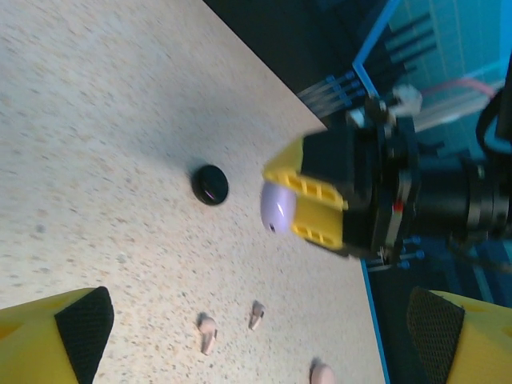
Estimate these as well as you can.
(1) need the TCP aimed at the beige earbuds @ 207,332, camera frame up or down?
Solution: Down.
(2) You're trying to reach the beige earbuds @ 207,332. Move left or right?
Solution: Left.
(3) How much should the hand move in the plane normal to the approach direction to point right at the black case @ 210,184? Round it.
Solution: Left by 2 in, down by 3 in.
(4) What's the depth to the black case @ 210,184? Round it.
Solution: 14 in.
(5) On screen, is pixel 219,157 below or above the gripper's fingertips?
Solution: Above.
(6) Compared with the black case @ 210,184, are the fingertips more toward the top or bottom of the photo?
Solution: Bottom.
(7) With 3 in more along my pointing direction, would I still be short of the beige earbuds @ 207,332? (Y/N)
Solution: Y.
